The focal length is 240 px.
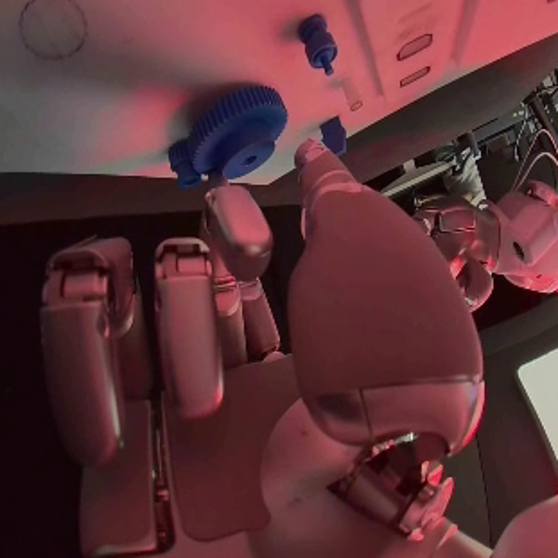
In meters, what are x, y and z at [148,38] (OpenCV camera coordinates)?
(-0.049, -0.067, 0.061)

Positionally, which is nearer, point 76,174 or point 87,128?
point 87,128

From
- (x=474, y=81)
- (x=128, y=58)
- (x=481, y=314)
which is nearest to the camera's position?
(x=128, y=58)

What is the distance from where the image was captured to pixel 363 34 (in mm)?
89

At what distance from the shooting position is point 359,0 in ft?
0.21

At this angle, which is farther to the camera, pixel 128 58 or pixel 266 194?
pixel 266 194

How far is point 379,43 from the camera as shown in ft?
0.30

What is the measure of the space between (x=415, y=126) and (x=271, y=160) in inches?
8.58

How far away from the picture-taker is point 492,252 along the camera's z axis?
0.22 meters

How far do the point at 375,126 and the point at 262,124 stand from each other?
176 mm

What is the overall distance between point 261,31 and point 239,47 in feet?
0.04

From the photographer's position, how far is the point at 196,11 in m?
0.06

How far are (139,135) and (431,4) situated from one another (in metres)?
0.16

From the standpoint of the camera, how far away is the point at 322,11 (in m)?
0.07

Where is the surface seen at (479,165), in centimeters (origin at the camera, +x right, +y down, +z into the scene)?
(125.9, -50.0, 111.6)

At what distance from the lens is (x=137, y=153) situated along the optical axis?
12.7cm

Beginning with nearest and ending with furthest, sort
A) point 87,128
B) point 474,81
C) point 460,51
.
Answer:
point 87,128 → point 460,51 → point 474,81

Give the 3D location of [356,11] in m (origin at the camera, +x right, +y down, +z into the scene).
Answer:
(0.035, -0.092, 0.075)

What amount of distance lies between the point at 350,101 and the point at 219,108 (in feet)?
0.27

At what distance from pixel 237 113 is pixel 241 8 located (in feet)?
0.16

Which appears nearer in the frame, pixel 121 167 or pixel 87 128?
pixel 87 128

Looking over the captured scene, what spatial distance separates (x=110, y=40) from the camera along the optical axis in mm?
53

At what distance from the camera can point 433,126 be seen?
0.974ft
